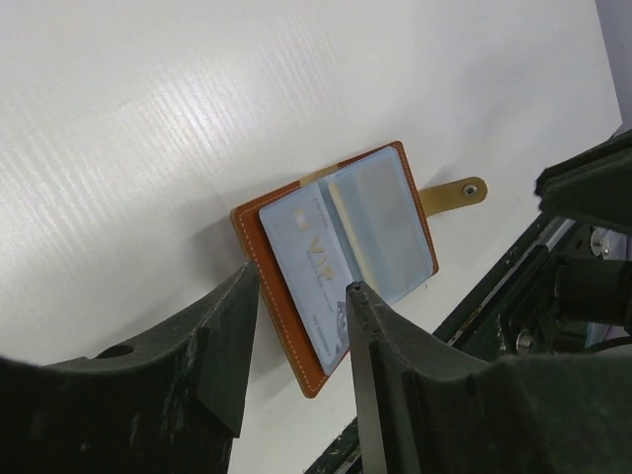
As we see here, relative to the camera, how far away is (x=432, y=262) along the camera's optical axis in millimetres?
282

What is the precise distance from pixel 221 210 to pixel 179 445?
0.154m

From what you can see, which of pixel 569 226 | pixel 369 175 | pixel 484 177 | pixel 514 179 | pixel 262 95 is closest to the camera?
pixel 262 95

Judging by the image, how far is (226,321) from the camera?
101mm

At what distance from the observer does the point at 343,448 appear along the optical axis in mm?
256

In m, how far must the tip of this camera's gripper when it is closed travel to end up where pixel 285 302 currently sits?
0.045

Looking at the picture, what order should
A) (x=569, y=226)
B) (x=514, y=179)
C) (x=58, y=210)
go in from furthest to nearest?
(x=569, y=226), (x=514, y=179), (x=58, y=210)

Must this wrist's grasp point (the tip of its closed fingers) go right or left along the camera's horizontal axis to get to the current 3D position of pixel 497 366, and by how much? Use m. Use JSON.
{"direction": "right", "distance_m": 0.022}

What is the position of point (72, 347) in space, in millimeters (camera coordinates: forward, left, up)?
(170, 110, -47)

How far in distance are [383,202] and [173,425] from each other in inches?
8.41

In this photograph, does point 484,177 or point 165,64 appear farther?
point 484,177

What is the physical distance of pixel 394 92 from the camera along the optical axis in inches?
11.01

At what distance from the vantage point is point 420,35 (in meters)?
0.295

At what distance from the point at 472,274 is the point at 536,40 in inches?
10.11

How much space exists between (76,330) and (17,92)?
10.5 centimetres

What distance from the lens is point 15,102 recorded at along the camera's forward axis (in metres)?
0.160

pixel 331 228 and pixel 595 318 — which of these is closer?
pixel 331 228

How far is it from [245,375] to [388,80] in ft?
0.765

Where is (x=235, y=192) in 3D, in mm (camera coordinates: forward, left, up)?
(213, 46, 27)

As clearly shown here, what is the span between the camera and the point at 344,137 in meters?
0.254

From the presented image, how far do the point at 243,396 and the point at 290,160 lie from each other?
0.149 m

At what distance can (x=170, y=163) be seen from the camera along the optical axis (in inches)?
7.65

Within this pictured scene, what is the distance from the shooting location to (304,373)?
19.3 centimetres

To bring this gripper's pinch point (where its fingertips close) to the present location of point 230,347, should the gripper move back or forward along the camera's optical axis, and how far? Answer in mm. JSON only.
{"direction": "back", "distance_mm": 48}

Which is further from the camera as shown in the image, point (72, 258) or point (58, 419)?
point (72, 258)

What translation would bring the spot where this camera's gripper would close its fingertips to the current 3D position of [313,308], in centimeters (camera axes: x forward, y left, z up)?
(5.4, -0.4, -1.6)

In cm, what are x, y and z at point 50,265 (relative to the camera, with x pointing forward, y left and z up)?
(16.6, 11.7, -1.0)
